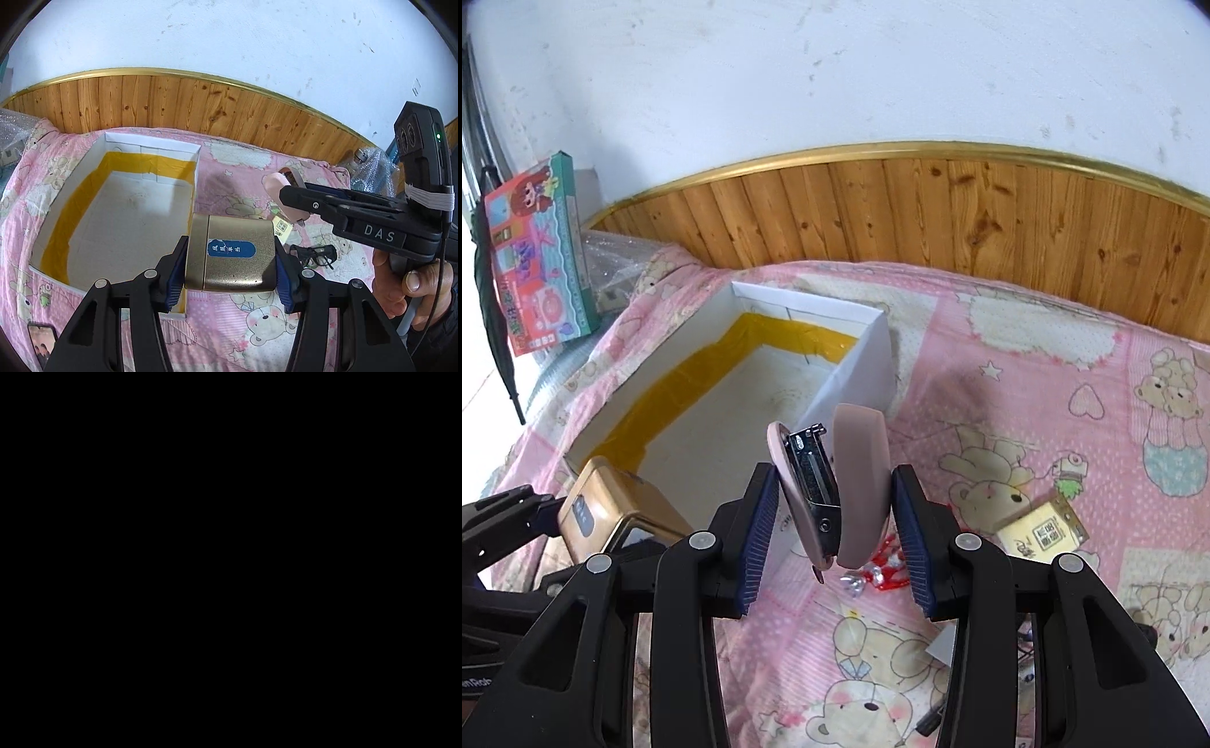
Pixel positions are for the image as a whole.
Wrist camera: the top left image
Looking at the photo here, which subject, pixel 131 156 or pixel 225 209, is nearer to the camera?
pixel 131 156

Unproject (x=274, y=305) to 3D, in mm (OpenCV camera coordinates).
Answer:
(87, 212, 279)

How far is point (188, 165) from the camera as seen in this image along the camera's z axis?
380mm

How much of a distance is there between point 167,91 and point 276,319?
24.82 inches

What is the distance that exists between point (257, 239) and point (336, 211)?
0.181 feet

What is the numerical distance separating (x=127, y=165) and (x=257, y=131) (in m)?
0.44

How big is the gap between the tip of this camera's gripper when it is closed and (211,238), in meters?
0.04

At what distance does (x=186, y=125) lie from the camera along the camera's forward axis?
53.7 centimetres

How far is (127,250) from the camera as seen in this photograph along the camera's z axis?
0.28 m

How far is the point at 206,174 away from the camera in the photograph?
472 millimetres

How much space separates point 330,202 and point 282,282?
69mm

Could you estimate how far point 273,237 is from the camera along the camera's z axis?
103mm

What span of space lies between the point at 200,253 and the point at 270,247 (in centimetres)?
4.1

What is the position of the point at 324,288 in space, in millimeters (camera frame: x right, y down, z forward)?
(43, 43, 63)

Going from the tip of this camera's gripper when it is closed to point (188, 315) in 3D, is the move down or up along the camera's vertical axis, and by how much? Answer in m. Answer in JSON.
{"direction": "down", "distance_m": 0.162}

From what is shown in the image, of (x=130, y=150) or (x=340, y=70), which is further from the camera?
(x=340, y=70)

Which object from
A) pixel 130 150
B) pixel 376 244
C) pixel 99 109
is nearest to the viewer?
pixel 376 244

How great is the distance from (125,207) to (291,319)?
0.41 metres

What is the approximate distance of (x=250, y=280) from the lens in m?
0.09

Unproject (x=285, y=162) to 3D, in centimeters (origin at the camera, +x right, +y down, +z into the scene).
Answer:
(21.4, -12.2, 63.5)

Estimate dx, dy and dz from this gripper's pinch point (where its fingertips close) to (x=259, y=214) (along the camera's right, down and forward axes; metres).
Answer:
(0.077, 0.016, 0.302)

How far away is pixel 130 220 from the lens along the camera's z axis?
0.32 metres

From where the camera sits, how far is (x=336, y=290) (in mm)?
64

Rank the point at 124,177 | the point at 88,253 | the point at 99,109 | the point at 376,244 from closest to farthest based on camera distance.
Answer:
the point at 376,244 → the point at 88,253 → the point at 124,177 → the point at 99,109

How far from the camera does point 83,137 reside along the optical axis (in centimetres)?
40.9

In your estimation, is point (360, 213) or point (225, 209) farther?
point (225, 209)

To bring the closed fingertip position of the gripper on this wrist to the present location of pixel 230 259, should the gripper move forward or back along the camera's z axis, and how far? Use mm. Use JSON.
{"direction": "back", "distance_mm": 38}
